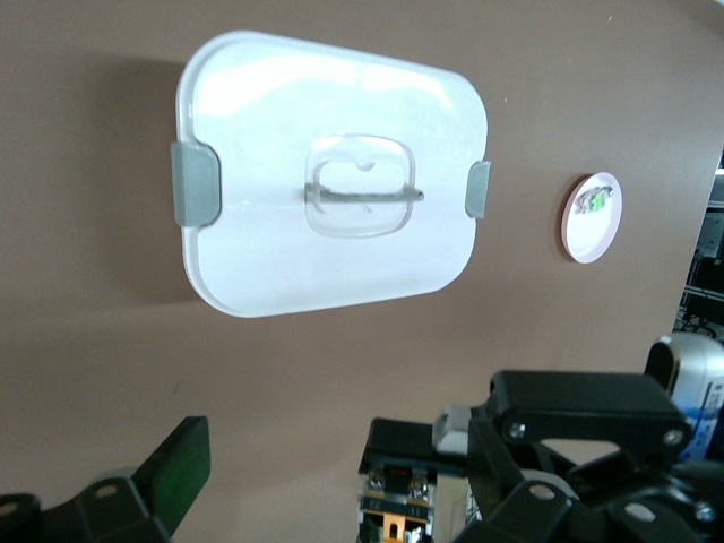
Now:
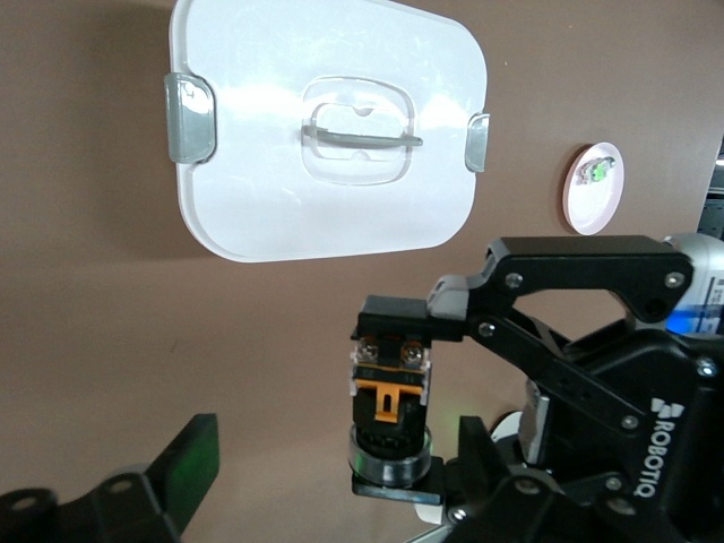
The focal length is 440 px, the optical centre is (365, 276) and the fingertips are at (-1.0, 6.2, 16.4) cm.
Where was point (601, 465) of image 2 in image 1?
out of view
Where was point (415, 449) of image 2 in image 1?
out of view
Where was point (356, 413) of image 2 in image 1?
[363, 535]
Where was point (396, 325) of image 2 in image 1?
[402, 461]
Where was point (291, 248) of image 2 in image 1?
[294, 301]
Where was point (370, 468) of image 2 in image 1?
out of view
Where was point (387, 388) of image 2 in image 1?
[393, 518]
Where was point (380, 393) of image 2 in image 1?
[387, 521]
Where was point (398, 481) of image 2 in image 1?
out of view
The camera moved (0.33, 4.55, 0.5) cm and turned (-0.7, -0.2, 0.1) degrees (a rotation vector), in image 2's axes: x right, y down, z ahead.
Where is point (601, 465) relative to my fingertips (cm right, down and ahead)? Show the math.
In image 1: out of view, so can't triangulate
Depth by eye ≈ 15.8 cm
Right of the camera ≈ 8.6 cm
Down from the camera ≈ 6.9 cm
Offset = (right, down, depth) − fingertips = (8.6, 6.9, 15.8) − (-1.0, 6.2, 16.4) = (9.6, 0.7, -0.6) cm
Between the fingers? no
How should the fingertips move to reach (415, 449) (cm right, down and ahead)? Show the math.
In image 1: out of view, so can't triangulate
Depth by eye ≈ 17.4 cm
Right of the camera = (x − centre x) × depth / focal length = (415 − 365) × 17.4 / 440 = 2.0 cm
Down from the camera = (y − centre y) × depth / focal length = (449 − 276) × 17.4 / 440 = 6.8 cm
Offset = (right, down, depth) − fingertips = (2.0, 6.8, 17.4) − (-1.0, 6.2, 16.4) = (3.0, 0.6, 1.0) cm
Between the fingers? maybe
